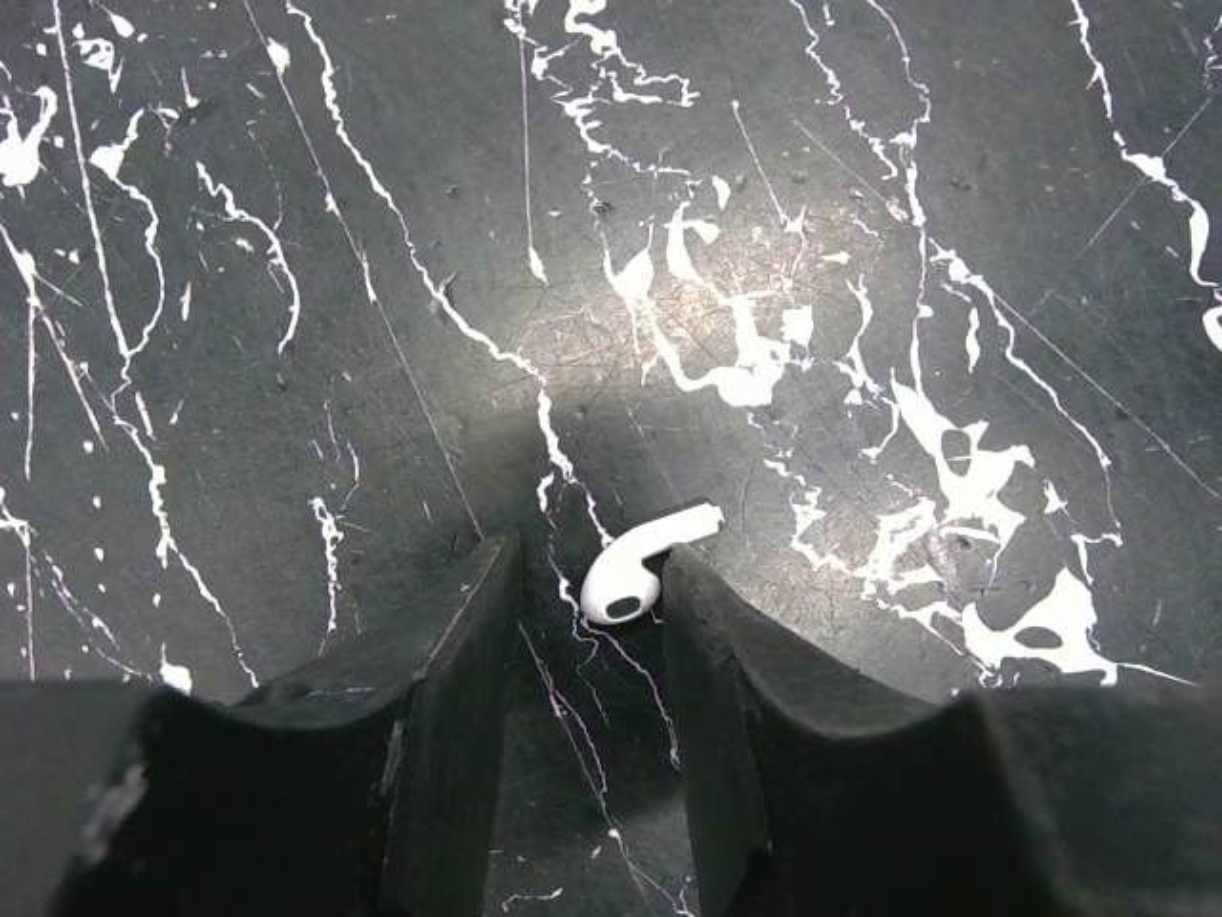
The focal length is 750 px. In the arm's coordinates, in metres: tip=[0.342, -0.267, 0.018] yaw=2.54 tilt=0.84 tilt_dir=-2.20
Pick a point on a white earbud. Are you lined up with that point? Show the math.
White earbud: pixel (621, 591)
Going straight down, the gripper lands at: (587, 558)
Gap right in the image: about 0.006 m
Gap up in the image: about -0.005 m
Image right, in the arm's axes = (cos(yaw), sin(yaw)) = (cos(2.54), sin(2.54)) = (-0.824, 0.566)
Image up, in the arm's axes = (-sin(yaw), cos(yaw)) = (-0.566, -0.824)
Move = gap right * image right + gap up * image up = 0.006 * (-0.824, 0.566) + (-0.005) * (-0.566, -0.824) = (-0.002, 0.008) m
Goal = tip + move = (0.342, -0.267) + (-0.002, 0.008) = (0.340, -0.259) m
Length of the move = sqrt((-0.002)^2 + 0.008^2) = 0.008 m
Lined up (within 0.02 m)? 0.008 < 0.02, so yes
